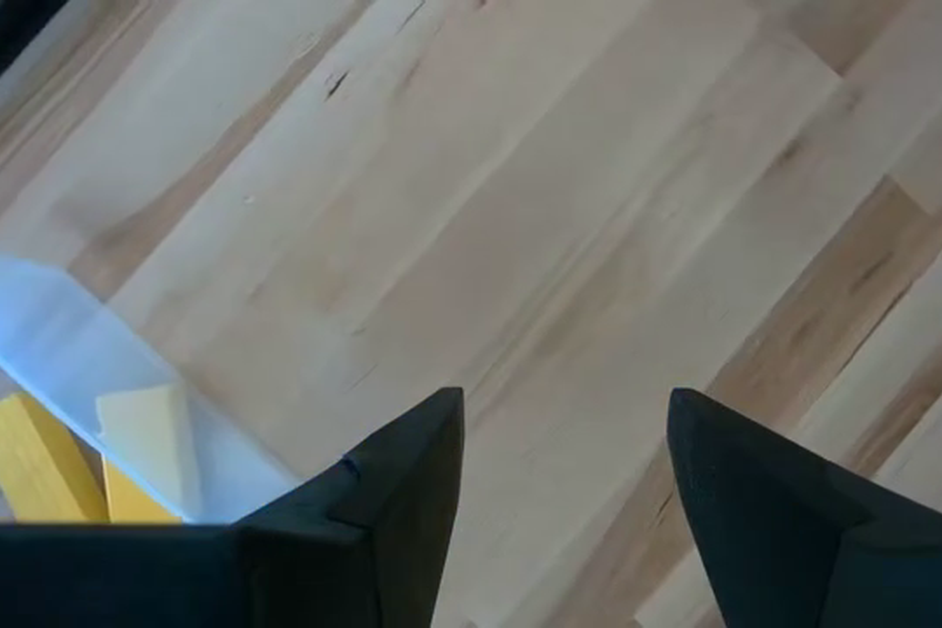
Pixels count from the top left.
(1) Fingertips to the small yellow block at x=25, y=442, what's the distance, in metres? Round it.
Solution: 0.24 metres, roughly.
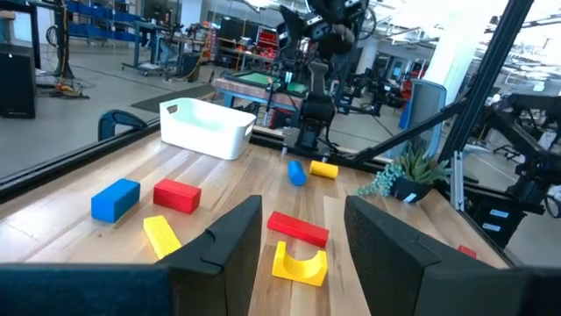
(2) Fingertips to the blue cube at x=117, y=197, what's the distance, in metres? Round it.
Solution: 0.34 metres, roughly.
